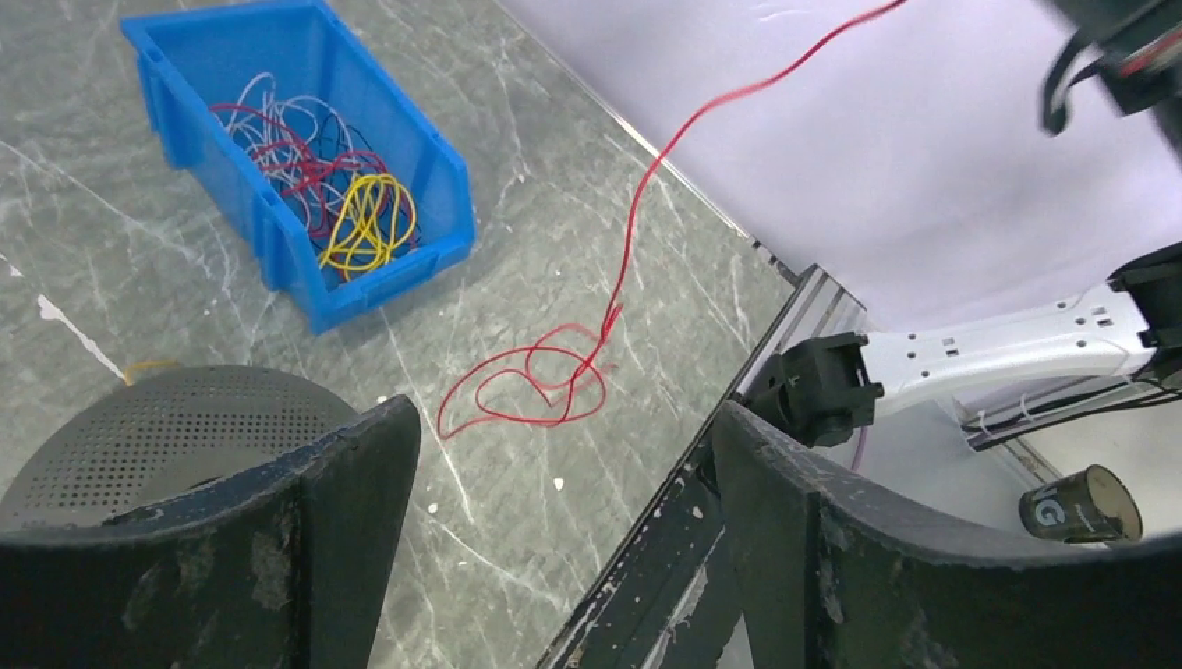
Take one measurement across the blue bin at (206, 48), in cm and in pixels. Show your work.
Actual span ≈ 17.1 cm
Edge pixels: (215, 201), (382, 69)
Span in the image = √((382 − 215)² + (201 − 69)²) = 213 px
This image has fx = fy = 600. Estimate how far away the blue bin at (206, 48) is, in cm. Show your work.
Depth = focal length × actual span ÷ span in the image = 600 × 17.1 ÷ 213 = 48.2 cm
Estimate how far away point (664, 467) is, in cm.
56.1
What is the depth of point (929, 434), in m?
0.744
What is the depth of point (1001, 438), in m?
0.751
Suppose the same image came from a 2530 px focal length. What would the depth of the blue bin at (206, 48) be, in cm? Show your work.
Depth = focal length × actual span ÷ span in the image = 2530 × 17.1 ÷ 213 = 203.1 cm
